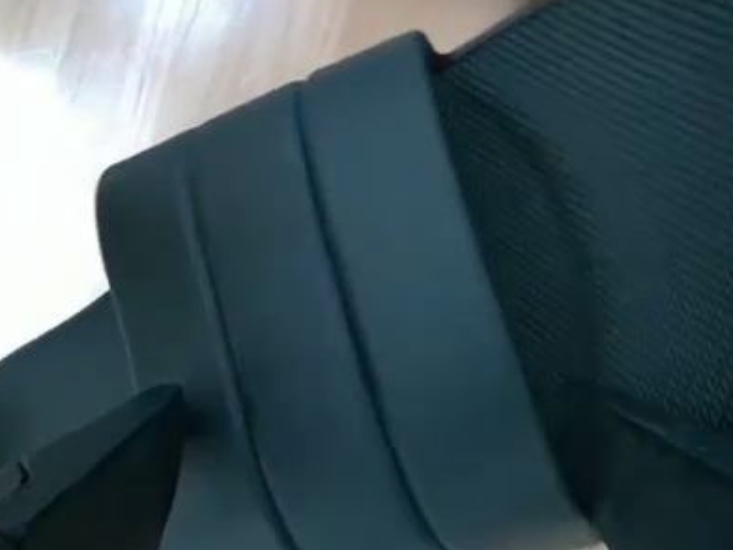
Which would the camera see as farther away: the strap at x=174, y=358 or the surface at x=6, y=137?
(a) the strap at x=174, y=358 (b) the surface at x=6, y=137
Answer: b
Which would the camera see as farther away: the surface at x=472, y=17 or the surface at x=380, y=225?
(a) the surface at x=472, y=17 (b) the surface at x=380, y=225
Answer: a
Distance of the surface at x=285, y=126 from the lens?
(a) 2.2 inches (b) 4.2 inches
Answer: b
